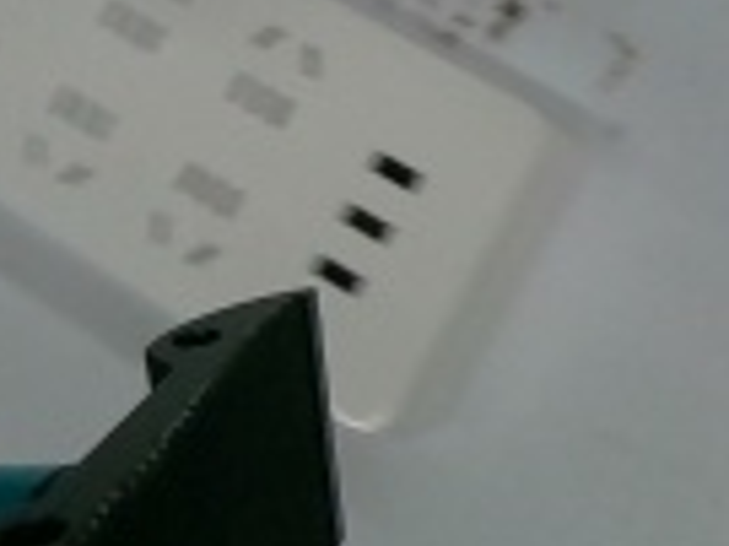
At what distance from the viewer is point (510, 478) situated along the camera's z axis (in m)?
0.29

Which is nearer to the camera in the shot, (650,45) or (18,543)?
(18,543)

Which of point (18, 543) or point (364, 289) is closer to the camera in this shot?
point (18, 543)

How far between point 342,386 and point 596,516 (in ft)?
0.22

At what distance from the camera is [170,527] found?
0.08 m

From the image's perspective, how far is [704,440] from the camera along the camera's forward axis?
0.27m

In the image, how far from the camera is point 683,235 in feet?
0.91

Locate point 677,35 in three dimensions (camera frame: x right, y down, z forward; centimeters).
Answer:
(7.7, -6.0, 28.5)

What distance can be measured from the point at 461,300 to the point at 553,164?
39 millimetres

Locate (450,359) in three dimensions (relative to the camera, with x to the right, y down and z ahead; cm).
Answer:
(2.1, 2.1, 28.8)

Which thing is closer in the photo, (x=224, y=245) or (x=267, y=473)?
(x=267, y=473)

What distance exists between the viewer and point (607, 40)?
0.29 m

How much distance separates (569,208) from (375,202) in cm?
4.8

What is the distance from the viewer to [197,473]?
3.29 inches

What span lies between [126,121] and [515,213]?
9.9 cm

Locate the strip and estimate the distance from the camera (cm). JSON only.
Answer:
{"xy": [153, 121], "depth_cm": 30.7}

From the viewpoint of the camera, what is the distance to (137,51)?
1.018 ft

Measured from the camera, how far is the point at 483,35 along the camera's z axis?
309mm
